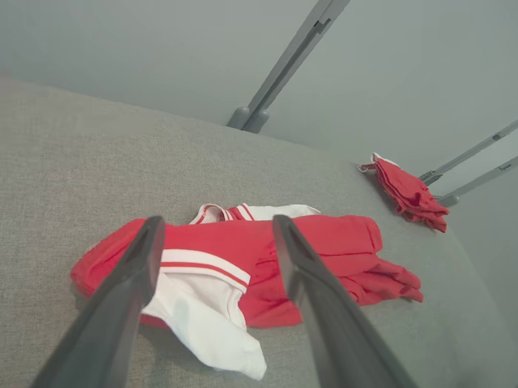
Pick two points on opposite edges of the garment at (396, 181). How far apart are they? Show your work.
True size ~ 21.2 cm
Edge pixels: (372, 155), (440, 231)
Apparent size = sqrt((440 - 372)**2 + (231 - 155)**2) = 102 px
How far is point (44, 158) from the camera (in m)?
0.27
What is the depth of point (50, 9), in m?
0.46
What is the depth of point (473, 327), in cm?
44.7
